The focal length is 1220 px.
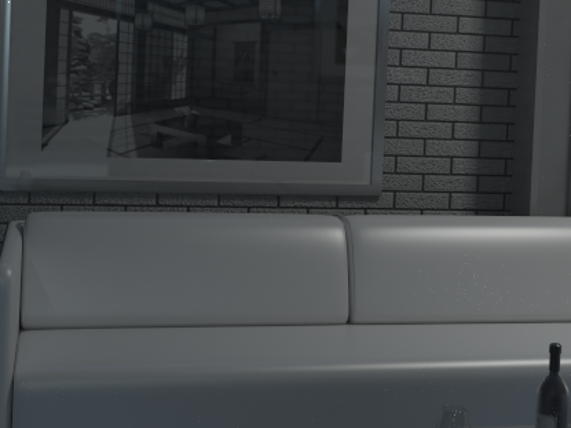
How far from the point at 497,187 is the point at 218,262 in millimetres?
1481

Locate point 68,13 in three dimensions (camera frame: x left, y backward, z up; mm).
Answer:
(810, -4572, 750)

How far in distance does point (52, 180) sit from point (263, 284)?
41.8 inches

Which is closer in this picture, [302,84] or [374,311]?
[374,311]

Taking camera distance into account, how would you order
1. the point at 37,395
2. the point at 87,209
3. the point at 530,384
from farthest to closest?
1. the point at 87,209
2. the point at 530,384
3. the point at 37,395

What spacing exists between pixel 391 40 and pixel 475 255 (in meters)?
1.08

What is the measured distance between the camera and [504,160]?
498 cm

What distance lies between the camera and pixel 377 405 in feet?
11.6

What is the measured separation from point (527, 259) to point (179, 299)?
1207 millimetres

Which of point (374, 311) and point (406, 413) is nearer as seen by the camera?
point (406, 413)

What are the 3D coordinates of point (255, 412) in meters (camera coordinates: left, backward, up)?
(0.08, -3.47, -0.55)

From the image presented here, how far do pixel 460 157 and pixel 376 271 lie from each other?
1.02 m

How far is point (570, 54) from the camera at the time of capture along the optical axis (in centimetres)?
475

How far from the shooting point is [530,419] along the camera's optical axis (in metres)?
3.63

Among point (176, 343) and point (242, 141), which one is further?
point (242, 141)

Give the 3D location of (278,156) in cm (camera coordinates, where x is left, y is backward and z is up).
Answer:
(3, -479, 23)

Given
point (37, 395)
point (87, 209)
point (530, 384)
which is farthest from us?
point (87, 209)

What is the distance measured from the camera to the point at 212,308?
13.1 feet

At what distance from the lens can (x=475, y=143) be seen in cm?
495

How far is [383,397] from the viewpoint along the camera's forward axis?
3537mm

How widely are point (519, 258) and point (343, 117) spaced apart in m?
0.99

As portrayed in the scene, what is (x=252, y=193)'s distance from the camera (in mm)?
4787

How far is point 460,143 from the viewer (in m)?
4.94
